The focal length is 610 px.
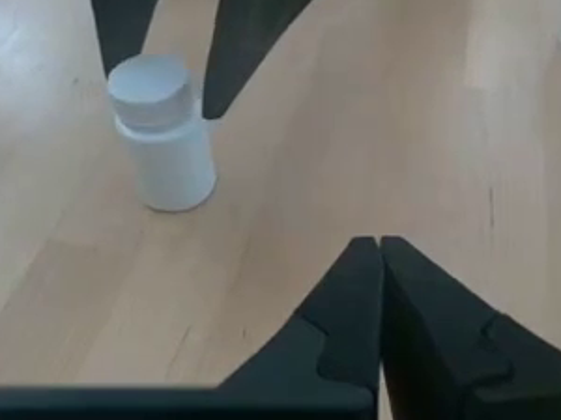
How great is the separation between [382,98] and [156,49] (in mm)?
152

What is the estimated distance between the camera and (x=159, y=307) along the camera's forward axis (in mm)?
273

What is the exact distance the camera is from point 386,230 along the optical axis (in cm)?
29.4

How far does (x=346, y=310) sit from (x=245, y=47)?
188 millimetres

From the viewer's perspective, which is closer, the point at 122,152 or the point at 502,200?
the point at 502,200

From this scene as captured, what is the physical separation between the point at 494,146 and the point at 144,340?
0.21 meters

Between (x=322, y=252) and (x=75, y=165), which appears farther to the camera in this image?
(x=75, y=165)

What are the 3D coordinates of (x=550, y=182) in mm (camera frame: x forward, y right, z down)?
(309, 141, -15)

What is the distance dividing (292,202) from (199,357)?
0.301 feet

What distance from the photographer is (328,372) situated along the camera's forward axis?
0.205ft

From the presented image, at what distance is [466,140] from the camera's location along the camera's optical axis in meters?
0.33

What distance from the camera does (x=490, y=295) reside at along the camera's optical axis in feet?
0.88

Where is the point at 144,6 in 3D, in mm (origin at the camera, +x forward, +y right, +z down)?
(279, -62, -94)

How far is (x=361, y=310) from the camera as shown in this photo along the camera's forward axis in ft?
0.26

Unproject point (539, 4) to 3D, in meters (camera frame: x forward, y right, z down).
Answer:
(0.416, 0.185, -0.146)

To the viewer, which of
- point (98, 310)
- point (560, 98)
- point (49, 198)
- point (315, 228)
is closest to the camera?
point (98, 310)

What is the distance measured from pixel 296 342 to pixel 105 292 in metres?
0.23

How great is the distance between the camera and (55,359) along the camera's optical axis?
0.850 ft

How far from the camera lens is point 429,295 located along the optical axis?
8.2 centimetres

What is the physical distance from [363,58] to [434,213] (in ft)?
0.43

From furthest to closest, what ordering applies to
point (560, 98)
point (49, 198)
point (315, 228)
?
1. point (560, 98)
2. point (49, 198)
3. point (315, 228)

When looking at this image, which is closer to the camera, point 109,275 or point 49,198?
point 109,275

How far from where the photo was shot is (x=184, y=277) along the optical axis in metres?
0.28
